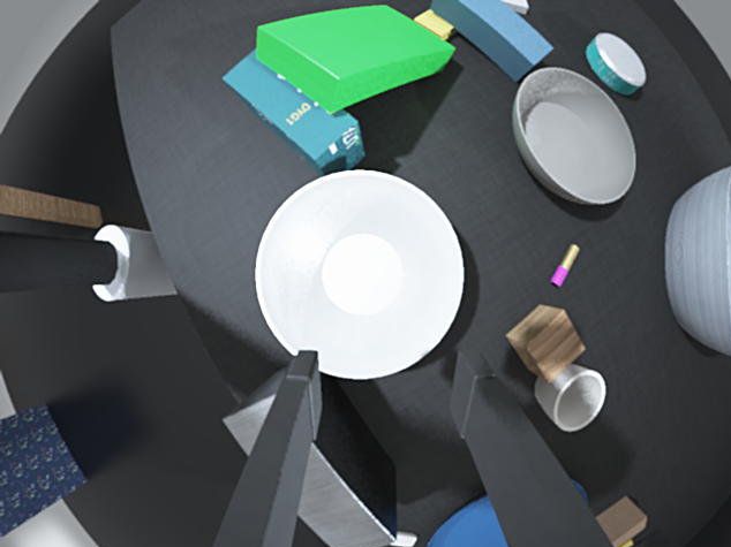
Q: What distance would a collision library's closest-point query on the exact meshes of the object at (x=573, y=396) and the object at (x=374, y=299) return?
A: 12.0 cm
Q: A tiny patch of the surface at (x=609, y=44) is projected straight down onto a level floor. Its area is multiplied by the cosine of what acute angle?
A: 0 degrees
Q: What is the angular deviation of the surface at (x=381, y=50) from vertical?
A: 62 degrees
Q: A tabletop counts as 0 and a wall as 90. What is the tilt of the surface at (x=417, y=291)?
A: 41 degrees
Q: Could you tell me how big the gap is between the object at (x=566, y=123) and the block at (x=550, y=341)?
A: 9.6 cm
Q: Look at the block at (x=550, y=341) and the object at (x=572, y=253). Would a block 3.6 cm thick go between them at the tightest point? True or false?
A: false
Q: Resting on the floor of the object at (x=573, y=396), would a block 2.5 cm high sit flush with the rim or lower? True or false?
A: true
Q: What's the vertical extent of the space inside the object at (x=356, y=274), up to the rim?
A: 5.2 cm
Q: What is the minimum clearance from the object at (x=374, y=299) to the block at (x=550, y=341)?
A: 6.9 cm
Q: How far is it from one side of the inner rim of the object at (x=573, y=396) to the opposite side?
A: 5.1 cm
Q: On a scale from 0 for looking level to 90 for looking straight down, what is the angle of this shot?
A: 86 degrees
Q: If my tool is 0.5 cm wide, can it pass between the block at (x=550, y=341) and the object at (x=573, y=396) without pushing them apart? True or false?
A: true
